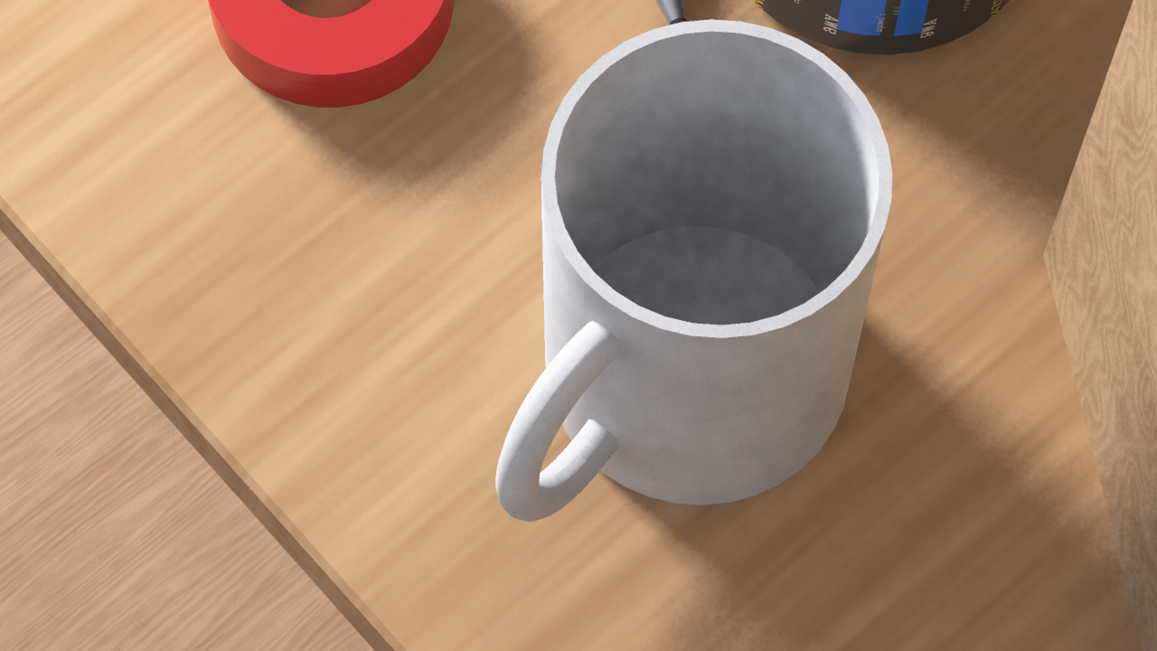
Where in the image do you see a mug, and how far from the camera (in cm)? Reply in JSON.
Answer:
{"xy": [699, 231], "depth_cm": 78.8}

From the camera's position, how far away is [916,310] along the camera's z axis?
0.784 metres

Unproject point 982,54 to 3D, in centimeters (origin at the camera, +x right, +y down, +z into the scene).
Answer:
(10.8, -7.2, 81.2)

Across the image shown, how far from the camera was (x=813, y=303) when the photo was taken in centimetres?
66.4

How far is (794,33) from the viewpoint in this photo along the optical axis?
815 millimetres

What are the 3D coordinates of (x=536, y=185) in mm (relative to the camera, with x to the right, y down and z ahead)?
(-11, -37, 798)

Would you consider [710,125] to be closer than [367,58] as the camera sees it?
Yes

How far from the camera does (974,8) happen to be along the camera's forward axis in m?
0.795

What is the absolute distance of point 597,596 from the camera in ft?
2.477

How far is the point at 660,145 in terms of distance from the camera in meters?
0.741

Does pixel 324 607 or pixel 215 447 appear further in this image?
pixel 324 607

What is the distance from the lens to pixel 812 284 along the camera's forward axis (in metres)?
0.783

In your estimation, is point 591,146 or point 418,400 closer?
point 591,146

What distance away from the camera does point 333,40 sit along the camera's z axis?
792mm

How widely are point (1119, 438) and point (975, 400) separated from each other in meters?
0.047

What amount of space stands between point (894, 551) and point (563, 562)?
8.2 centimetres

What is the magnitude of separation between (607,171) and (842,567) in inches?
4.54
